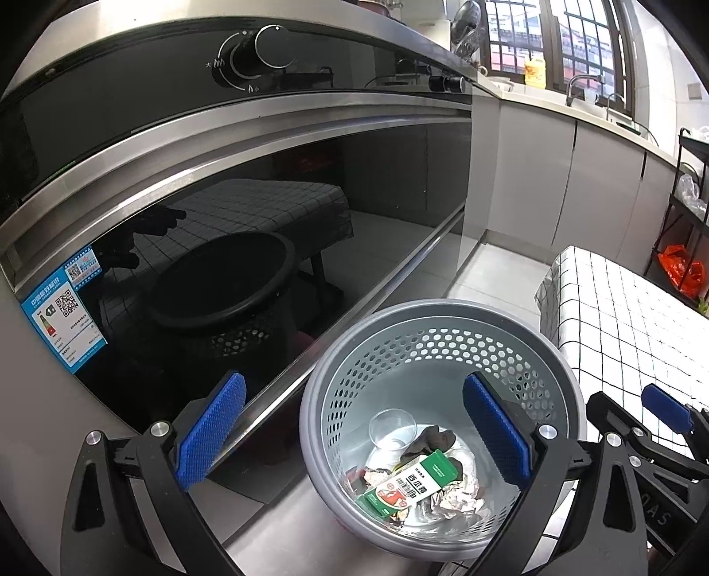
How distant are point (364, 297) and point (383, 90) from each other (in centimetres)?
31.4

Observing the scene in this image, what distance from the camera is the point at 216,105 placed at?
5.67 inches

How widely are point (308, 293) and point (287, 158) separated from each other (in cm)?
15.8

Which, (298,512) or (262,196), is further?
(298,512)

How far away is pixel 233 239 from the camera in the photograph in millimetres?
216

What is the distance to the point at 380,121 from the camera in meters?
0.30

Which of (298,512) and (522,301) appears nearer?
(298,512)

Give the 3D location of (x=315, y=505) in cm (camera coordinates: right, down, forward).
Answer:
(-8.8, 46.3, 46.9)

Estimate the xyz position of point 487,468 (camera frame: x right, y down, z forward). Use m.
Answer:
(0.208, 0.268, 0.326)

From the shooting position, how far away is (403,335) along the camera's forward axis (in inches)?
12.44

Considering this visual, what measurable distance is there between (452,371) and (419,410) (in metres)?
0.10

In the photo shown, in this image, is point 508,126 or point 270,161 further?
point 508,126

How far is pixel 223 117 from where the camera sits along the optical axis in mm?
152

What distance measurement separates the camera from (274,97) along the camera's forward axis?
179mm

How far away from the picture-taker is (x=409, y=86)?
321mm

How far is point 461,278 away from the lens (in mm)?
1066

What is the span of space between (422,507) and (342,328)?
11.60 inches
